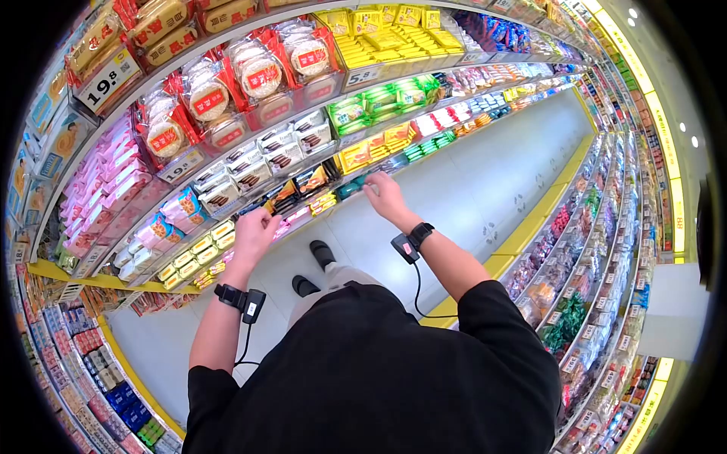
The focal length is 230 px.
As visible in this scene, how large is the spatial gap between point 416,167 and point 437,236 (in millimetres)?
1351

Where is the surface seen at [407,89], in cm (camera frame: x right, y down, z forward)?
(15.2, -47.1, 64.8)

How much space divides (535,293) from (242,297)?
1.639 m

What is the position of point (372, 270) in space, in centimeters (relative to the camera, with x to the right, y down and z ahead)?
(8.4, 26.1, 162.3)

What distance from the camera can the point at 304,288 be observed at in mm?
1508

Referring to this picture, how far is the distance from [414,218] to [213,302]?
18.35 inches

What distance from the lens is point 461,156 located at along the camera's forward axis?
6.266 feet

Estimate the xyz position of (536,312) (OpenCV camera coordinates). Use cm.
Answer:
(114.9, 52.1, 114.1)

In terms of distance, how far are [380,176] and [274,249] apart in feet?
3.724

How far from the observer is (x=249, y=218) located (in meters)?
0.429

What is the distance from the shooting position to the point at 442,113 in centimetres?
106.5

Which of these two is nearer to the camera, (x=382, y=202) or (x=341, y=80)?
(x=341, y=80)

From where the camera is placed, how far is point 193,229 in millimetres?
551

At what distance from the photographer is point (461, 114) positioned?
1097mm

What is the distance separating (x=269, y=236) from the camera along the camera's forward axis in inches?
17.96

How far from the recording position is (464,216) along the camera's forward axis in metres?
1.949

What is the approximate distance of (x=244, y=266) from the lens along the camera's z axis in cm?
41.7

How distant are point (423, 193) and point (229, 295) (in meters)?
1.676

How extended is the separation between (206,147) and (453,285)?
1.888 ft
